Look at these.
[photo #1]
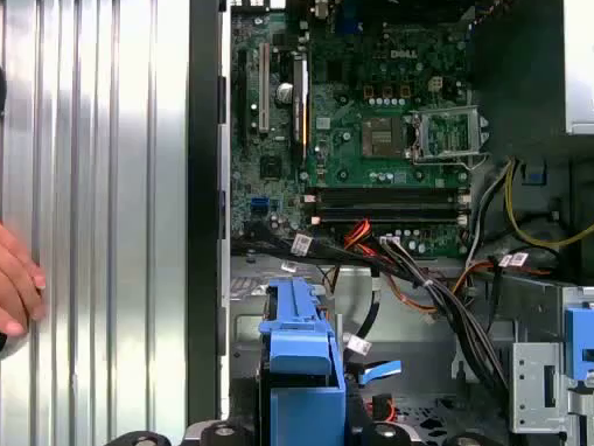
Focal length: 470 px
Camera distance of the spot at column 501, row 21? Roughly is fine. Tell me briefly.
About 416mm.
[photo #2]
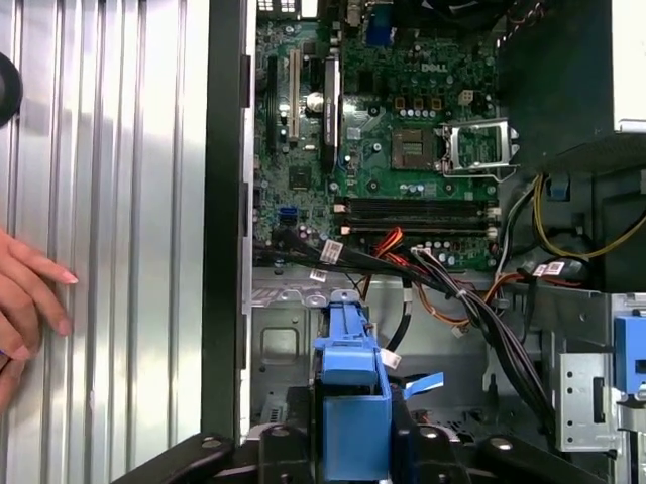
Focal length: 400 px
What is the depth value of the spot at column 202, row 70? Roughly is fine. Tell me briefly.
Its depth is about 401mm.
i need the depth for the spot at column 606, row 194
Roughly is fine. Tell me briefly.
Looks like 396mm.
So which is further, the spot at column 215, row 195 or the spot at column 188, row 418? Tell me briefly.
It would be the spot at column 188, row 418.
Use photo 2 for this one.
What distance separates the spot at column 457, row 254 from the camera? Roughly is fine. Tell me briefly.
Maybe 391mm.
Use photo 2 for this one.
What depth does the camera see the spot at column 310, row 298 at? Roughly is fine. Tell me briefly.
242mm, roughly.
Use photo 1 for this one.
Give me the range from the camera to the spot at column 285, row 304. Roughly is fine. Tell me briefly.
Somewhere near 181mm.
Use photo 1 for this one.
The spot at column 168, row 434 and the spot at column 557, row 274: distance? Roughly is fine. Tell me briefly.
Around 409mm.
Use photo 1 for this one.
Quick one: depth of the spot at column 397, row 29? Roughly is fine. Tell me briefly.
Looks like 463mm.
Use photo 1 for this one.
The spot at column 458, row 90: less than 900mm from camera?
Yep.
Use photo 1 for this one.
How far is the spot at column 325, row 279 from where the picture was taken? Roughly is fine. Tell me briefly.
Estimated at 409mm.
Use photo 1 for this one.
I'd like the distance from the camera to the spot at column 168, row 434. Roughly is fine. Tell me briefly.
That's 459mm.
